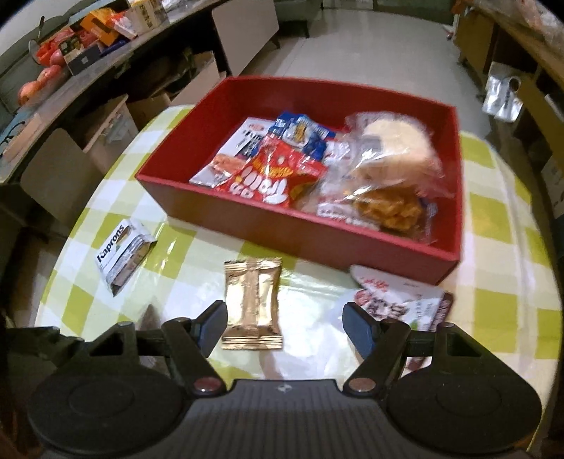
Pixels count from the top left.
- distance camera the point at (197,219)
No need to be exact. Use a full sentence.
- From the lens, the point at (197,219) is about 250 mm away.
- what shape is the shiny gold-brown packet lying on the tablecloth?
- a flat upright rectangle
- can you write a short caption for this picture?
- a gripper reaches over a checkered tablecloth scattered with snack packs beside a filled bin.
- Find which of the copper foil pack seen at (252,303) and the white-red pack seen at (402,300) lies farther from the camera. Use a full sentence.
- Of the copper foil pack seen at (252,303) and the white-red pack seen at (402,300), the one sitting further away is the copper foil pack.
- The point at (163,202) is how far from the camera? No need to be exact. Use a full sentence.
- The range from the camera to the point at (163,202) is 248 mm.
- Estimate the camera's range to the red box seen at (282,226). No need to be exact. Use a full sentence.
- In this image, the depth of the red box seen at (282,226) is roughly 189 mm.
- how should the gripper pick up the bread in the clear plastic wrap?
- grip it gently from the sides so the soft bread doesn't get squashed.
